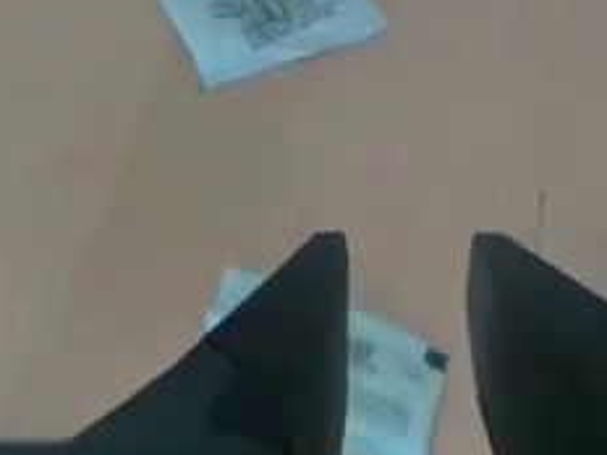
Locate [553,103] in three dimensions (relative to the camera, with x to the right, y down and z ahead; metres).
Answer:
(0.077, -0.039, 0.258)

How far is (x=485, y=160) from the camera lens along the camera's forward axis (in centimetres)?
24.4

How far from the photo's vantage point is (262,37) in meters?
0.24

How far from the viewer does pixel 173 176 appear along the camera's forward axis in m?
0.22

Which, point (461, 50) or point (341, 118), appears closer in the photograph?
point (341, 118)

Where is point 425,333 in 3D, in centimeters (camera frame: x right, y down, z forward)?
(3.1, 2.6, 21.9)

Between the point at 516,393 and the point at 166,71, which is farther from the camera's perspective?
the point at 166,71

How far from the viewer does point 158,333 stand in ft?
0.66

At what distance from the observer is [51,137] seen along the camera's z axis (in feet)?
0.70

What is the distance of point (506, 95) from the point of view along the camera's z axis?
0.838 ft

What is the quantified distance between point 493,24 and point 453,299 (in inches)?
3.71

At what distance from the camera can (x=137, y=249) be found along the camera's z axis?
20.8cm

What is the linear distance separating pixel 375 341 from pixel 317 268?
0.12 metres

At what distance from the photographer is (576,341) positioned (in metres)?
0.08

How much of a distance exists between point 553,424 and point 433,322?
0.458 ft

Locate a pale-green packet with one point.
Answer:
[364, 390]

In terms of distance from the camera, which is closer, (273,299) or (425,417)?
(273,299)

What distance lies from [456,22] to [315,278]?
0.616 feet
